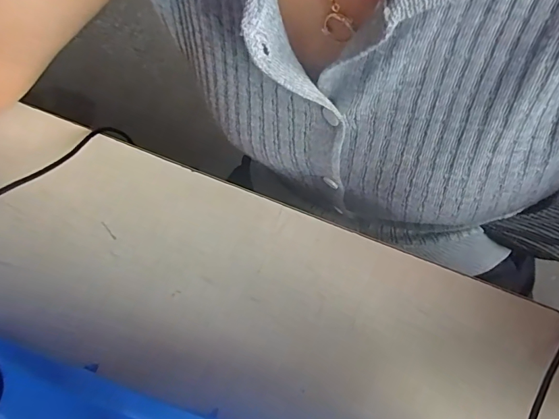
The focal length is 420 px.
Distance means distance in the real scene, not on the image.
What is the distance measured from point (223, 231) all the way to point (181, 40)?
12.6 centimetres

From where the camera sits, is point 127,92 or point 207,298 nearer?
point 207,298

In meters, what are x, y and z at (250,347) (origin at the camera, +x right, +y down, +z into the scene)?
(-0.018, 0.086, 0.263)

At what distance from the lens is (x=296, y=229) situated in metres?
0.29

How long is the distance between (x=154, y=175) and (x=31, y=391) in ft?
0.51

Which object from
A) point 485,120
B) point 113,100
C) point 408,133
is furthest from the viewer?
point 113,100

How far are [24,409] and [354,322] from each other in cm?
20.5

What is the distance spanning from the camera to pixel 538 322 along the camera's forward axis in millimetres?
248

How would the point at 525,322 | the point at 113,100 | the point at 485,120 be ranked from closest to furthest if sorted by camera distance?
the point at 485,120, the point at 525,322, the point at 113,100

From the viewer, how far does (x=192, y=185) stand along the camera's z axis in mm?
309

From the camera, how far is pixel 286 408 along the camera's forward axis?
247mm

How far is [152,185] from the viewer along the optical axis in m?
0.31

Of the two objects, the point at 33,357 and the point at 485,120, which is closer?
the point at 485,120

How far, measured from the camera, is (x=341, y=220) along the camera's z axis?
381 mm

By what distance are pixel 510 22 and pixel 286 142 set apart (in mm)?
137

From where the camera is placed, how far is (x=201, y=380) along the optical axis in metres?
0.26

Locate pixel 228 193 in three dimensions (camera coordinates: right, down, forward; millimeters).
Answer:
(-36, -11, 304)

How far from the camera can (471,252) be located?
0.39 meters

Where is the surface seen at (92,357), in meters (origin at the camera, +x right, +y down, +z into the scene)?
(-0.115, 0.092, 0.268)

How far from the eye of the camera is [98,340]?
0.27 meters

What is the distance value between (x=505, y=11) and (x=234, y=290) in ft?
0.70

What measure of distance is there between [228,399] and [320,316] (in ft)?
0.24
